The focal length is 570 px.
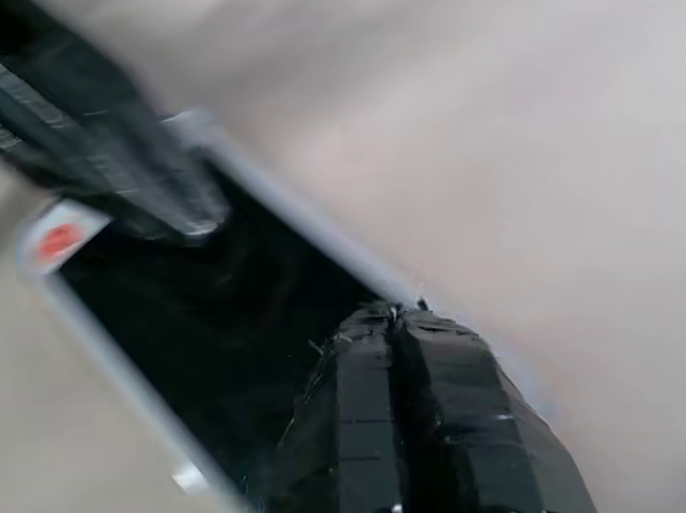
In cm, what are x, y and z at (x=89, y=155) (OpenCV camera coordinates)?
(-4.8, -1.9, 10.7)

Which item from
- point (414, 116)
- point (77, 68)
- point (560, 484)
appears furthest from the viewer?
point (414, 116)

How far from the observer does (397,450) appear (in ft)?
0.196

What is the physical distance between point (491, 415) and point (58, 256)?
118 millimetres

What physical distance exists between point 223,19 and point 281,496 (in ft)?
0.519

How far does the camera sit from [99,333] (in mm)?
130

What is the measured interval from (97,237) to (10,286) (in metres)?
0.027

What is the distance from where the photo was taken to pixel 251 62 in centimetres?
17.0

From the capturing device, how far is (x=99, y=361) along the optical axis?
0.418 ft

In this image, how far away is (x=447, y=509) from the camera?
5.7cm

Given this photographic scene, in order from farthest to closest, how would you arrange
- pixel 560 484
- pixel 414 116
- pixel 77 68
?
pixel 414 116 > pixel 77 68 > pixel 560 484

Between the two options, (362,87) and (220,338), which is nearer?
(220,338)

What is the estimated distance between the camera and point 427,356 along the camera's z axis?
0.072m

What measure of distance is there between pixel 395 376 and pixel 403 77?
107mm

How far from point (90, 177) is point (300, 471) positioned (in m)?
0.075

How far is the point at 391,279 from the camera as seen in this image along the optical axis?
0.127 m

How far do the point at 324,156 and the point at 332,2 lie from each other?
2.32 inches

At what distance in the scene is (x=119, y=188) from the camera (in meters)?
0.108

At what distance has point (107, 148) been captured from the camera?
10.8cm

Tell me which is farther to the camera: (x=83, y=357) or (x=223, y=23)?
(x=223, y=23)

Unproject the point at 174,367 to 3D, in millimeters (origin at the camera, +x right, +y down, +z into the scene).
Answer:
(-37, 24, 123)

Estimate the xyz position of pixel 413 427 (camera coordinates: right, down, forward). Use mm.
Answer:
(8, 20, 66)

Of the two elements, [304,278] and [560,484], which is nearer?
[560,484]
